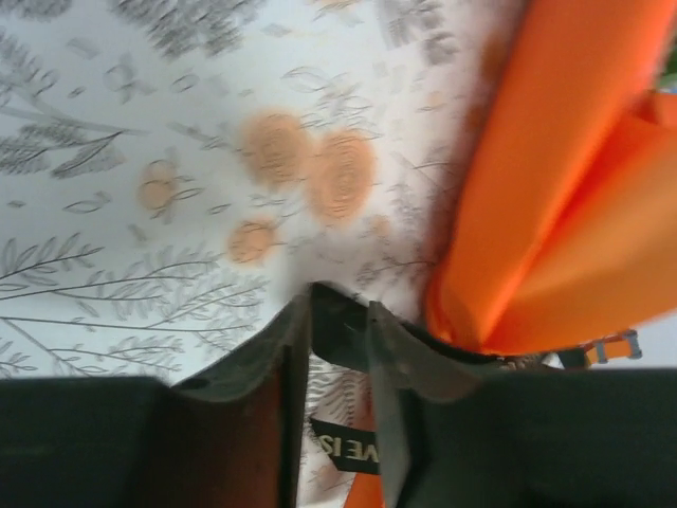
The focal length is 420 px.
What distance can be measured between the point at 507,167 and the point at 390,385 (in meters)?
0.202

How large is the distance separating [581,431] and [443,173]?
245mm

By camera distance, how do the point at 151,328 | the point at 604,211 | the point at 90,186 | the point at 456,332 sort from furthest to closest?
the point at 456,332 > the point at 604,211 > the point at 151,328 > the point at 90,186

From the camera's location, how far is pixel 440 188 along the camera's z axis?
26.4 cm

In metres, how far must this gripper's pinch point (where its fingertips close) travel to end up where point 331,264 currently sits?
0.064

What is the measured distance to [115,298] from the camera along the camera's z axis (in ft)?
0.458

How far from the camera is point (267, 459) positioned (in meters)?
0.068

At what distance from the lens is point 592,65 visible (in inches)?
8.47

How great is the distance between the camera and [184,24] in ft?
0.424

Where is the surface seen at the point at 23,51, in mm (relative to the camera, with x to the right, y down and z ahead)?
(-79, -52, 105)

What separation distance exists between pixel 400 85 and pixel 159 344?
0.164 meters

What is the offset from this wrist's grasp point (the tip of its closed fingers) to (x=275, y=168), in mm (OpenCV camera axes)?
(-25, -54, 21)

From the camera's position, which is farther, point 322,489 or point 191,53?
point 322,489

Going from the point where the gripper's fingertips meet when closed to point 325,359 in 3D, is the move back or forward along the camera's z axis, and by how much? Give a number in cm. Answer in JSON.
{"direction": "forward", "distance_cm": 7.8}

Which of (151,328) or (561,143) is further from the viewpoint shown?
(561,143)

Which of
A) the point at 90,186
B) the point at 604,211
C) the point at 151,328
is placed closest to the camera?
the point at 90,186

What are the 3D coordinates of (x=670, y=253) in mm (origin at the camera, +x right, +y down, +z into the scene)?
(162, -1, 197)

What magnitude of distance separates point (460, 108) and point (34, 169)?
22.3 cm

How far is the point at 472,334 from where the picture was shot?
0.257 meters

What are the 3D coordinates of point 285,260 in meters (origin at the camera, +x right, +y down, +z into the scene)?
(-0.023, 0.003, 0.189)

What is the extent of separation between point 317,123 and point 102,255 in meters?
0.100

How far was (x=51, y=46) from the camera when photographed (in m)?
0.108

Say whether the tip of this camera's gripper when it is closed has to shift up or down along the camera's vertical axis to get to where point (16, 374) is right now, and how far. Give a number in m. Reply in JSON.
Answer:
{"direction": "down", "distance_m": 0.018}

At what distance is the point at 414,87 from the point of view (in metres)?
0.217

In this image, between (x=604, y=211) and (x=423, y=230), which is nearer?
(x=604, y=211)

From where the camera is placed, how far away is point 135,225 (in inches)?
5.40

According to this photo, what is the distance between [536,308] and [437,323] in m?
0.062
